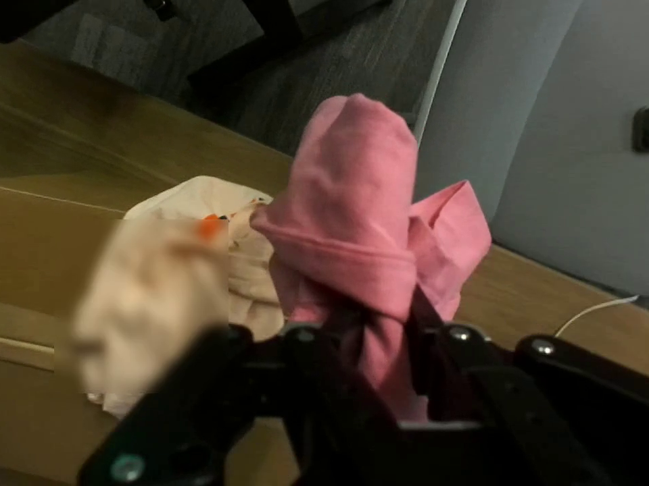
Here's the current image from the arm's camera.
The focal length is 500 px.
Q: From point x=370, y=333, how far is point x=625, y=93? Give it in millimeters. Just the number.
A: 942
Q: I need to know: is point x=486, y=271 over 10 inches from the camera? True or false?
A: true
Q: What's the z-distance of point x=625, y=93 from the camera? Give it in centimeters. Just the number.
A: 88.0
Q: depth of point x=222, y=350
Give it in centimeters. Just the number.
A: 11.5
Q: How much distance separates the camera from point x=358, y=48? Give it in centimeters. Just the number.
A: 143.0
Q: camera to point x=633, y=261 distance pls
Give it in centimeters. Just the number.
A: 92.5
